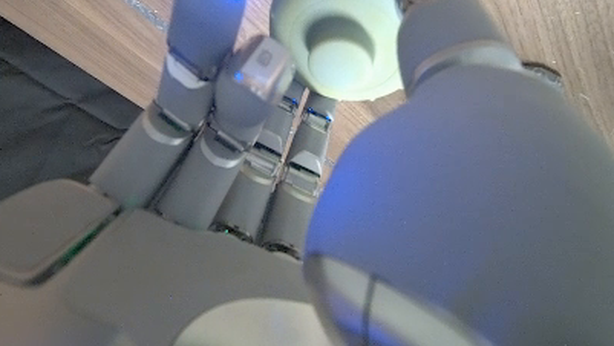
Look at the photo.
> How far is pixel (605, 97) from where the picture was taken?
30.8cm
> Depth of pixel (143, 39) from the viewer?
39.4cm
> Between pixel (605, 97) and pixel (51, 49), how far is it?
68.5cm
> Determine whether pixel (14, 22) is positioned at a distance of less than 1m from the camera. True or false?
True
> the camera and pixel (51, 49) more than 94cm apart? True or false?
False
